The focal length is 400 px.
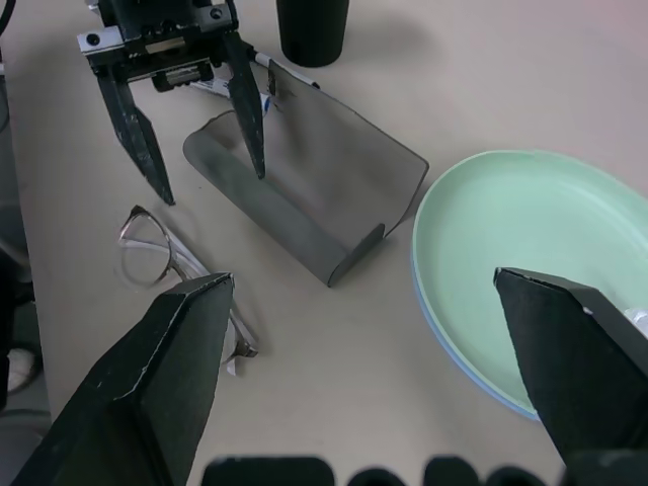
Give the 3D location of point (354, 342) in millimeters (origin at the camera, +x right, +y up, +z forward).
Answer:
(20, -55, 220)

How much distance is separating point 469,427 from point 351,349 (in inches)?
2.76

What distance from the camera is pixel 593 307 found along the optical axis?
0.069 metres

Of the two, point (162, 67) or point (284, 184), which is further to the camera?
point (284, 184)

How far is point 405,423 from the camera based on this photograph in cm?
19.9

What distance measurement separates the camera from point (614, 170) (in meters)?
0.301

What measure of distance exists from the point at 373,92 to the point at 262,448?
10.50 inches

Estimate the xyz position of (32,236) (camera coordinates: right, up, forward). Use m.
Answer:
(-0.178, 0.004, 0.243)

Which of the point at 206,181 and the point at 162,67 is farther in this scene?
the point at 206,181

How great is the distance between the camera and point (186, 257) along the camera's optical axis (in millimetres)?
239

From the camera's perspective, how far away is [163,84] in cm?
18.7

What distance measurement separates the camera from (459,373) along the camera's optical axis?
0.213 m

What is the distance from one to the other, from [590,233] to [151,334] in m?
0.292

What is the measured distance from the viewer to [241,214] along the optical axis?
0.851ft

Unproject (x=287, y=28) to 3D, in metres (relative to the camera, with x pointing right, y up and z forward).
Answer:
(-0.025, 0.166, 0.305)

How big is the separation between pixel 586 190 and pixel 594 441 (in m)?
0.258

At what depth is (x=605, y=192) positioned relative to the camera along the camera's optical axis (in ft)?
0.872

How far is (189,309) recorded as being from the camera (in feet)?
0.240

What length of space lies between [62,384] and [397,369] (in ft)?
0.578

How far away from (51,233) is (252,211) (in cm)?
12.6

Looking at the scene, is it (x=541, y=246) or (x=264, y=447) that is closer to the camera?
(x=264, y=447)
